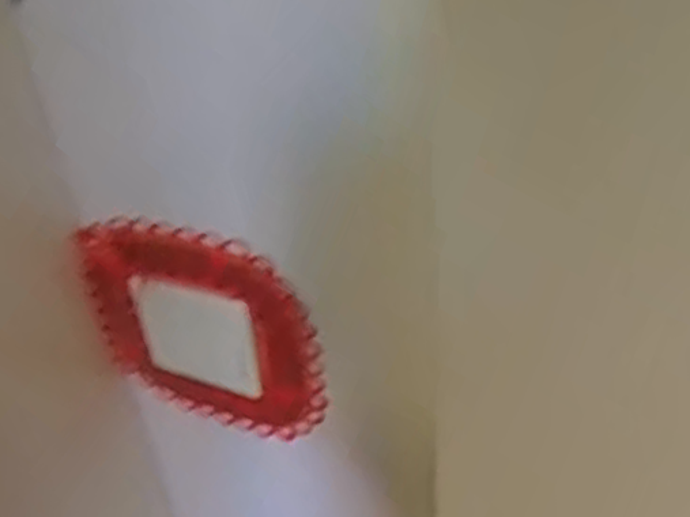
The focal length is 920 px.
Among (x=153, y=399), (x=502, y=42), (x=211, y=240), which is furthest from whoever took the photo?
(x=153, y=399)

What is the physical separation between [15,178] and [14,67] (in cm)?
5.5

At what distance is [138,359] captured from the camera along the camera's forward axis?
25.19 inches

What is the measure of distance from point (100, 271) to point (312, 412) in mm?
168

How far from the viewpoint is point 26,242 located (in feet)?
1.426

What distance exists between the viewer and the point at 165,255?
0.574 m

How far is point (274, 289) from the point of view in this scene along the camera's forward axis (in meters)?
0.543

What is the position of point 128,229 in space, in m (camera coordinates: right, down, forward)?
(-0.132, -0.018, 0.563)

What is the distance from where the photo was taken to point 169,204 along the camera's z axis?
1.771 feet

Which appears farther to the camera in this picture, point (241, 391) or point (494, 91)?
point (241, 391)

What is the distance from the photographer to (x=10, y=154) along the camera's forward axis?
0.386m

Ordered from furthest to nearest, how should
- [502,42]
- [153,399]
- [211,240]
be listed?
[153,399] > [211,240] > [502,42]

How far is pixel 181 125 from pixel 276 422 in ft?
0.740

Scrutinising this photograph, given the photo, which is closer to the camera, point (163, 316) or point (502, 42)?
point (502, 42)

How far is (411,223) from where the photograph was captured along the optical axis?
530mm

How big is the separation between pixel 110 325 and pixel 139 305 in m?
0.060

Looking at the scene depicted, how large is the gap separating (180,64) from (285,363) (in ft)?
0.670

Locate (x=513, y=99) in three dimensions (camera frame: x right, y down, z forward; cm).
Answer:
(9.3, -8.7, 50.7)

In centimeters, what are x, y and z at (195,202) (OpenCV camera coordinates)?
(-8.7, -3.3, 53.5)

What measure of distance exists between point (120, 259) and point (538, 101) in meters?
0.280

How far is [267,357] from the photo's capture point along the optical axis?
0.588 m

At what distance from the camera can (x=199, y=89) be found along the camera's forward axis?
0.494 meters

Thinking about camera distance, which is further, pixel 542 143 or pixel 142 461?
pixel 142 461
